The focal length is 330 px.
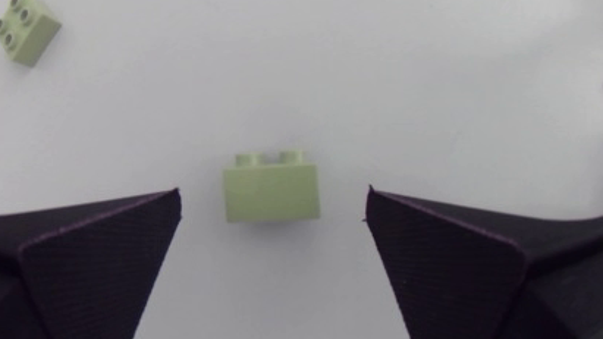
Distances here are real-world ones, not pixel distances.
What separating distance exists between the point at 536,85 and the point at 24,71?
0.928ft

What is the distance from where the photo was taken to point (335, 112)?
13.9 centimetres

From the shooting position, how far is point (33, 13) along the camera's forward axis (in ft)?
0.371

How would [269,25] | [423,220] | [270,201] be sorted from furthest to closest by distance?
[269,25] > [270,201] > [423,220]

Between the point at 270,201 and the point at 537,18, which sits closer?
the point at 270,201

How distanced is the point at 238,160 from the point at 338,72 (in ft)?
0.189

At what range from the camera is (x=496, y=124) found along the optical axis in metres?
0.140

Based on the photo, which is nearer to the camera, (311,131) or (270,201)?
(270,201)

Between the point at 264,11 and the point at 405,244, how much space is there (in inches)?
4.42

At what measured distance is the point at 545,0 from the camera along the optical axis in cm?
13.6

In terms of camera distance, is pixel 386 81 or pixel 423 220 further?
pixel 386 81

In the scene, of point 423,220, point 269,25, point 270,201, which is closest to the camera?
point 423,220

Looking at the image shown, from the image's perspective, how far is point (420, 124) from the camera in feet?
0.458

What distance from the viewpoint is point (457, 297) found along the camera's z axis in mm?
65

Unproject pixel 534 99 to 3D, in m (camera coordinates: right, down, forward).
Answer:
(0.122, -0.030, 0.140)

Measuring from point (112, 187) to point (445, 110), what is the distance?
15.8 centimetres

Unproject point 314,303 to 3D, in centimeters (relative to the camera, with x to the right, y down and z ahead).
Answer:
(0.7, 6.2, 14.4)

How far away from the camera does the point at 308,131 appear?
13.9 cm

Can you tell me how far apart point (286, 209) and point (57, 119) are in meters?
0.129

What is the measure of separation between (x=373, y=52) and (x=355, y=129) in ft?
0.116

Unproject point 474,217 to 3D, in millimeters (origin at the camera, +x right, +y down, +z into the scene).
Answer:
(39, 12, 67)

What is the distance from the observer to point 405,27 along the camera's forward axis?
5.38 inches

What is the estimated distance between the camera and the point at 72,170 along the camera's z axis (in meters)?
0.139
